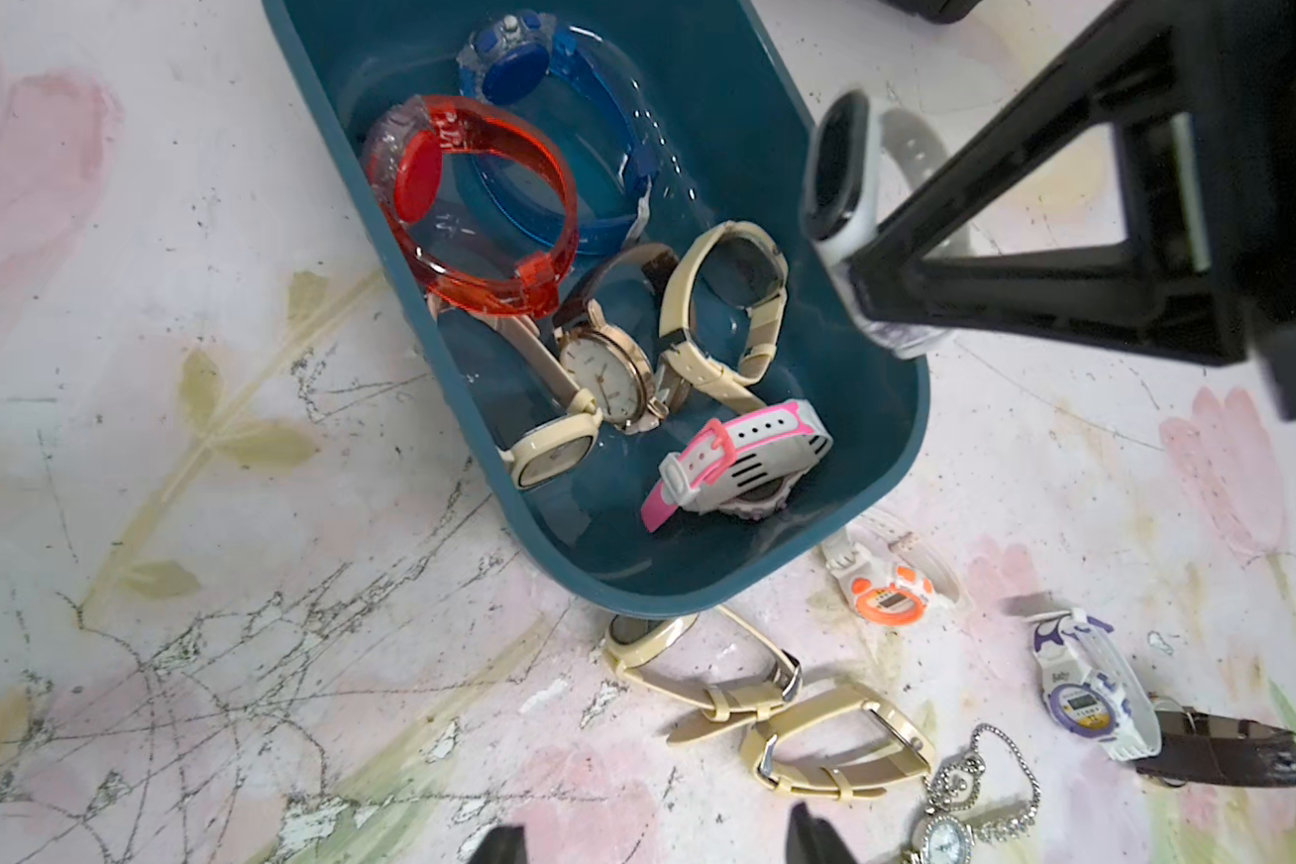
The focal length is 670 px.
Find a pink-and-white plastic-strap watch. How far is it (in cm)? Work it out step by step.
Location: (748, 453)
Opposite edges: (657, 485), (822, 426)
Size in the image = sqrt((822 - 657)^2 + (485 - 426)^2) = 175 px
Actual size: about 6.5 cm
Distance = focal length * actual size / size in the image = 670 * 6.5 / 175 = 24.9 cm
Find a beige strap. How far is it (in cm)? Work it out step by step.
Location: (854, 783)
Opposite edges: (761, 781), (909, 720)
Size in the image = sqrt((909 - 761)^2 + (781 - 720)^2) = 160 px
Actual size: about 5.9 cm
Distance = focal length * actual size / size in the image = 670 * 5.9 / 160 = 24.7 cm
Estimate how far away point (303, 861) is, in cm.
20.2
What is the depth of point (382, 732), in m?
0.22
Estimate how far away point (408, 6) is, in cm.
25.5
